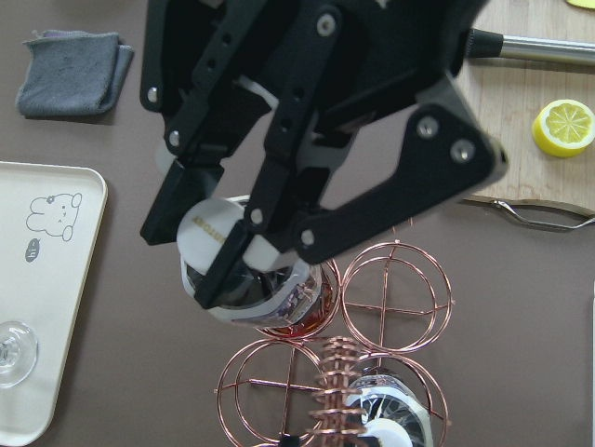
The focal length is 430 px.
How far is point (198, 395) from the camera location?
444mm

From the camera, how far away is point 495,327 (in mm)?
436

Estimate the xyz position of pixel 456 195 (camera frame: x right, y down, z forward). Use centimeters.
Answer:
(4.1, -0.8, 11.1)

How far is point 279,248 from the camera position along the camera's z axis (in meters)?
0.15

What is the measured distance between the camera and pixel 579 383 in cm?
41.4

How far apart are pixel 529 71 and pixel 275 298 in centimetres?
46.8

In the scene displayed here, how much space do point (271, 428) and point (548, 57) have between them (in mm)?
505

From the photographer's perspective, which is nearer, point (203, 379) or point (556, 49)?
point (203, 379)

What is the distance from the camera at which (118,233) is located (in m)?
0.50

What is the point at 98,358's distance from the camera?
1.521 feet

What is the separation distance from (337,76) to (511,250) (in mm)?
401

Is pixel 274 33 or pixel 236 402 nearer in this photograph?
pixel 274 33

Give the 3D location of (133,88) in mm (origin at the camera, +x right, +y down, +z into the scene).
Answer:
(-213, -177, 559)

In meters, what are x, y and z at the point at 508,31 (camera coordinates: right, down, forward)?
(0.254, -0.235, 0.521)

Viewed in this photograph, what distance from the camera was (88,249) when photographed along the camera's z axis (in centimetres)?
49.5

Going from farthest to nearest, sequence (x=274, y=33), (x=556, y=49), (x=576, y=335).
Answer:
(x=556, y=49)
(x=576, y=335)
(x=274, y=33)

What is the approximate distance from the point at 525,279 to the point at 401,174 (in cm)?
39.3

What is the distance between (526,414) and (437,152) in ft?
1.32

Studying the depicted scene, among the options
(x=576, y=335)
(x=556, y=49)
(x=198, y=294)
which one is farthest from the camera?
(x=556, y=49)

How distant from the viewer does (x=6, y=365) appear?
0.46m

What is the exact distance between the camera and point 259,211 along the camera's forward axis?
14.6 cm

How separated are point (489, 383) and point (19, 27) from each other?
0.75m

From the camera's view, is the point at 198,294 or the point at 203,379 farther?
the point at 203,379
